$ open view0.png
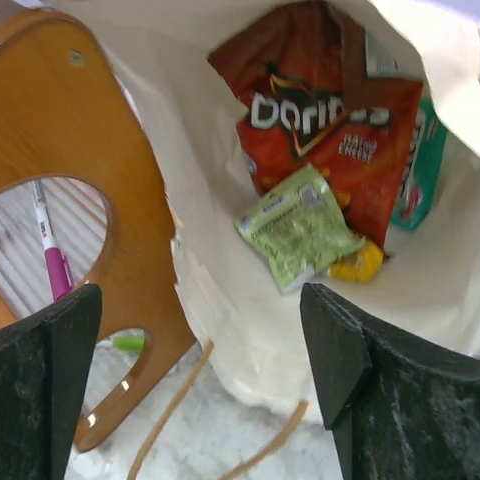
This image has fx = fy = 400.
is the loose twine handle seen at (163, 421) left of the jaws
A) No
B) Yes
B
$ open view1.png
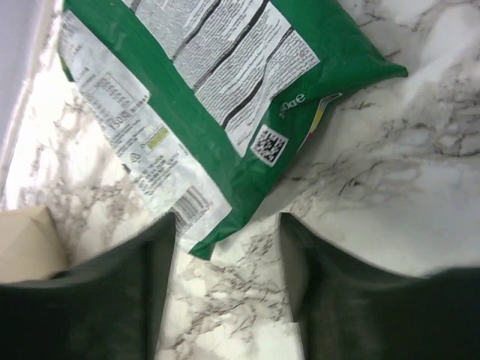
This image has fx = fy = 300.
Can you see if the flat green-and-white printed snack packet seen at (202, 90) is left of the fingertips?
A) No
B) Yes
B
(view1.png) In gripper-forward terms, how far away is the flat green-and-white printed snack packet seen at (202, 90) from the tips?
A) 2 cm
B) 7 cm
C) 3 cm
B
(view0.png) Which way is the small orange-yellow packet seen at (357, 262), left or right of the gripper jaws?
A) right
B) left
A
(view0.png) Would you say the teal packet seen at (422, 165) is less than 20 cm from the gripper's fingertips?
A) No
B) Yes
A
